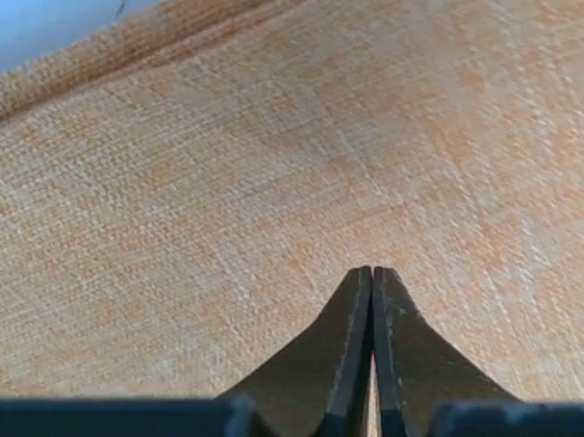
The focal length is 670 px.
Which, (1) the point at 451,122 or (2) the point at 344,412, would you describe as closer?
(2) the point at 344,412

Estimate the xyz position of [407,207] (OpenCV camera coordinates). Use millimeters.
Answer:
(30, -3, 170)

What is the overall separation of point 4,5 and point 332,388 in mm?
126

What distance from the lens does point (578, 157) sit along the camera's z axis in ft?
0.51

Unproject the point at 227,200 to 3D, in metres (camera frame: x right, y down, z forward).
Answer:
(-0.016, -0.005, 0.175)

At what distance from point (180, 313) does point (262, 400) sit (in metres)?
0.12

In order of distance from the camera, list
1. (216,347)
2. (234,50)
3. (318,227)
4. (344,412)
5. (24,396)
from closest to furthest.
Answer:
(344,412), (234,50), (318,227), (216,347), (24,396)

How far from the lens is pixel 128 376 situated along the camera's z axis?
0.22m

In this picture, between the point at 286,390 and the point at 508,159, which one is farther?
the point at 508,159

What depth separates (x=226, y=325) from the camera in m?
0.20

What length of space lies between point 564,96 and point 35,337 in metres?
0.17

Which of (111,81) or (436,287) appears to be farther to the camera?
(436,287)

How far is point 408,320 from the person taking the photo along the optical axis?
106 mm

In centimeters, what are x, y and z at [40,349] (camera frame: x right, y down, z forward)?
(-7.6, 4.0, 21.7)

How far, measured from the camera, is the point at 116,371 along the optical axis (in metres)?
0.22

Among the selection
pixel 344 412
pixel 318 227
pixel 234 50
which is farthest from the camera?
pixel 318 227

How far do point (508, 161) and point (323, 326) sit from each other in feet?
0.25

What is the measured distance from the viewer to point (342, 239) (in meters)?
0.18

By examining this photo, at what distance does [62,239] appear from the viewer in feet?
0.62

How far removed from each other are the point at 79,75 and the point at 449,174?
3.58 inches

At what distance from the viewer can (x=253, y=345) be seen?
0.665 feet

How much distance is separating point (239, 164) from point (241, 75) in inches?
0.94

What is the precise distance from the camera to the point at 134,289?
0.20 m
